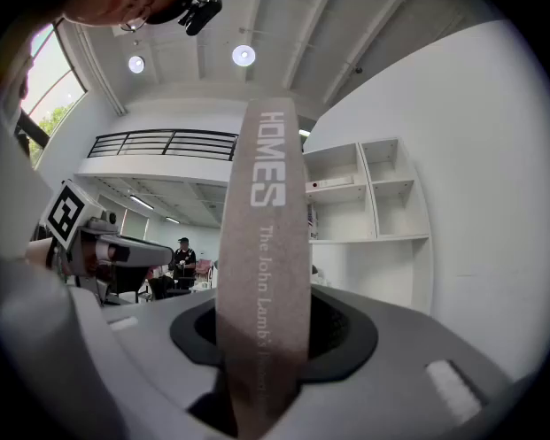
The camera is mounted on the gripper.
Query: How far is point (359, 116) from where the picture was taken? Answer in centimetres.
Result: Close to 107.1 cm.
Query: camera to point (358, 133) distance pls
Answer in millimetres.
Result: The depth is 1074 mm.
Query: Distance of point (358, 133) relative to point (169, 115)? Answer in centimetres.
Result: My estimate is 418.6 cm.
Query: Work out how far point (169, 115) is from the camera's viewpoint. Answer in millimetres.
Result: Roughly 2365 mm from the viewpoint.
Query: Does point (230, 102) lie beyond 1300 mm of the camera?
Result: yes
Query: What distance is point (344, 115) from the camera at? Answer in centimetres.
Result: Roughly 135.7 cm from the viewpoint.
